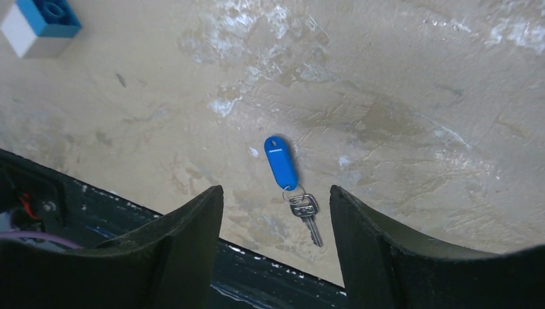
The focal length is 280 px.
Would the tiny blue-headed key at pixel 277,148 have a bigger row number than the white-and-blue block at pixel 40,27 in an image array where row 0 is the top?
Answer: yes
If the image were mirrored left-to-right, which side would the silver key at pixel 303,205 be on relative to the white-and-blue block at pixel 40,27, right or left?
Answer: left
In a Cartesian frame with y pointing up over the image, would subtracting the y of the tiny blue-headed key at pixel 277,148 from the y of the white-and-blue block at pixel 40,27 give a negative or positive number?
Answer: positive
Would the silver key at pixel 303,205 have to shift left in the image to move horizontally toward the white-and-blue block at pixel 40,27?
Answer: yes
